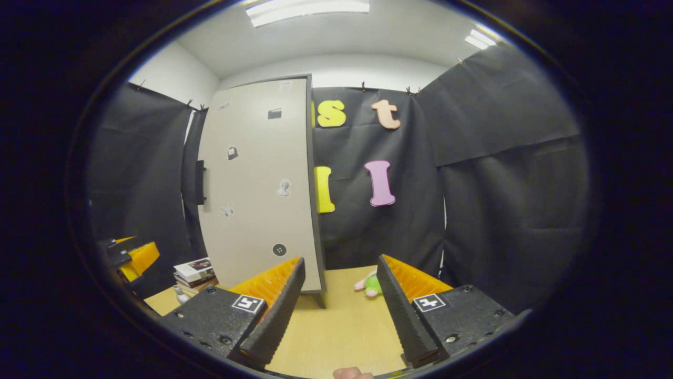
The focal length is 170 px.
| estimated 3D distance, the spot at [376, 82] to the spot at [308, 102] | 42.9 in. |
| estimated 3D distance, the spot at [419, 222] to the spot at [215, 238] | 46.2 in. |
| the spot at [215, 238] depth (from camera) | 17.4 in. |
| the spot at [438, 133] distance from lens | 39.6 in. |
| the spot at [376, 82] depth from viewpoint | 44.8 in. |
